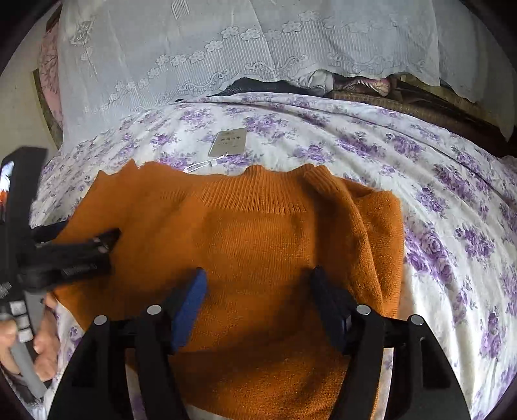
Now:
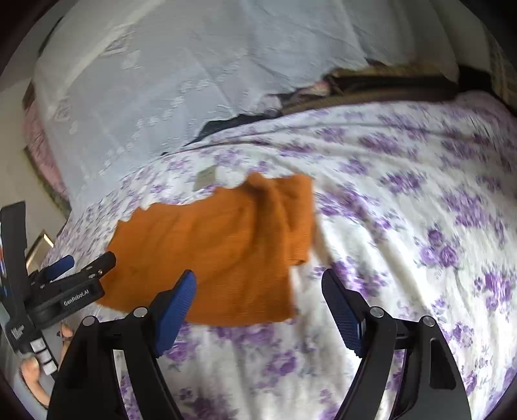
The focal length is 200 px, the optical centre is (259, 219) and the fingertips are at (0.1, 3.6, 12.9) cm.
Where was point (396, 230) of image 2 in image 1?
[471, 308]
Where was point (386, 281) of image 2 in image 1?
[455, 372]
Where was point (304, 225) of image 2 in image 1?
[395, 280]
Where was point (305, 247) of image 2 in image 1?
[395, 310]
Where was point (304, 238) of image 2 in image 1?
[396, 299]
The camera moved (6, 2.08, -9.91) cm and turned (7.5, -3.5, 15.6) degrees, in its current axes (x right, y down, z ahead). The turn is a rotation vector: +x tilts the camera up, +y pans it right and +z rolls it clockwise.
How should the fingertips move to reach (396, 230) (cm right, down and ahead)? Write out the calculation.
Match in image 1: (471, 308)
Lens distortion: too large to triangulate
Estimated depth ≈ 15.5 cm
Right of the camera ≈ 12.9 cm
Down from the camera ≈ 1.0 cm
From the fingertips = (right, down, depth) − fingertips = (12.9, 1.0, 15.5) − (0.1, 3.6, 12.9) = (12.8, -2.6, 2.6) cm
Between the fingers? no
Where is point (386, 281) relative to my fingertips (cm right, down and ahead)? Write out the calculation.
Match in image 1: (455, 372)
Lens distortion: too large to triangulate
Estimated depth ≈ 12.8 cm
Right of the camera ≈ 10.0 cm
Down from the camera ≈ 4.9 cm
From the fingertips = (right, down, depth) − fingertips = (10.0, 4.9, 12.8) − (0.1, 3.6, 12.9) = (9.9, 1.3, -0.1) cm
Between the fingers? no
